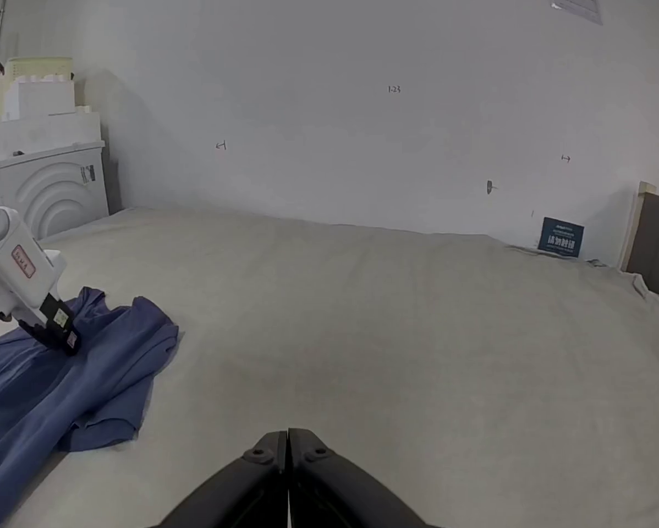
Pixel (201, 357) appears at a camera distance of 34 centimetres.
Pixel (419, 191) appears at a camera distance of 102 centimetres.
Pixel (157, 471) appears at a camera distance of 20 centimetres.
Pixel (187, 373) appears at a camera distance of 31 centimetres.
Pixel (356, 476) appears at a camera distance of 7 centimetres.
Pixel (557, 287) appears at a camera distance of 61 centimetres.
